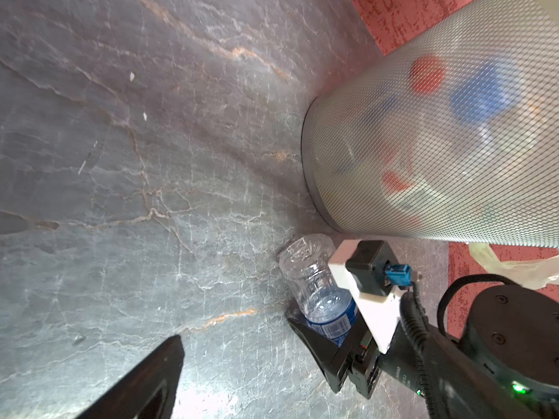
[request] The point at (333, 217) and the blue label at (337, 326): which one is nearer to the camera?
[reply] blue label at (337, 326)
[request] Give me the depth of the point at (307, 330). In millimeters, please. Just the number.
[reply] 251
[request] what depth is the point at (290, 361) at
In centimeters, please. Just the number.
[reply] 28.9
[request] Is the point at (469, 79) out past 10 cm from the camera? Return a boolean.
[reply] true
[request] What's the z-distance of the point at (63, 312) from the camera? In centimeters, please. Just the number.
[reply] 17.2
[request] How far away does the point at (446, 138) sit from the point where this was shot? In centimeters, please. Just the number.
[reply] 19.7
